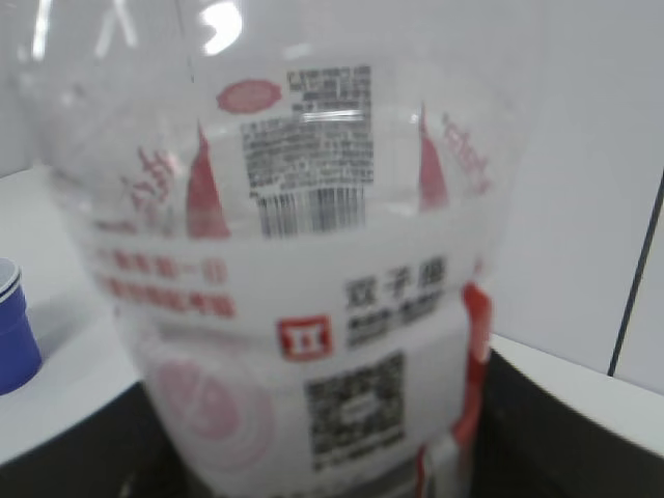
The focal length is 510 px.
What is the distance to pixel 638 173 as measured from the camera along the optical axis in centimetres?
29.5

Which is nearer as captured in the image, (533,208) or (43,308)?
(533,208)

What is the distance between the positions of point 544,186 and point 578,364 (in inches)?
5.59

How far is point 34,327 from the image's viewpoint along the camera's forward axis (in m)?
0.452

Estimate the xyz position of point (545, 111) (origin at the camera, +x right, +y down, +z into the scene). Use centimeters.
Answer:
(12.7, -7.2, 31.0)

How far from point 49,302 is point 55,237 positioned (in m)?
0.138

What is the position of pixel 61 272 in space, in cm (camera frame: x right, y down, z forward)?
(-28.1, 4.4, 52.9)

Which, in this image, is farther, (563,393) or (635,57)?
(563,393)

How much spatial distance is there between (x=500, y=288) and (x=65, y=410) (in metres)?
0.330

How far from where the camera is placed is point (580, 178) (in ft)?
1.037

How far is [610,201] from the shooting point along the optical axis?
0.311 meters

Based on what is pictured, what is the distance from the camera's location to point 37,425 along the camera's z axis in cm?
35.6

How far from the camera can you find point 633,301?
33.2 centimetres

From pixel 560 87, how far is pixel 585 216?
0.273 feet

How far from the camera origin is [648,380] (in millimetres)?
351

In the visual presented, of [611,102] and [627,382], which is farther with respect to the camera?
[627,382]

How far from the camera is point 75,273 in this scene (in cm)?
52.6

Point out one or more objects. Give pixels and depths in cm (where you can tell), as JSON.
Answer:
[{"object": "bottle", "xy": [311, 280]}, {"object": "cup", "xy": [12, 332], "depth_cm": 37.4}]
